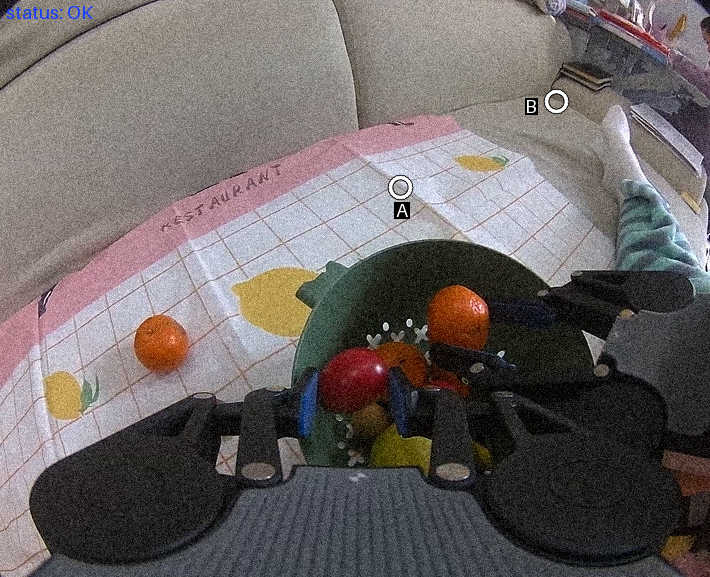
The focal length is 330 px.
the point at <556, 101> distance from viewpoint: 695mm
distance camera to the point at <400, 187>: 360mm
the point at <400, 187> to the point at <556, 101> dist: 754mm
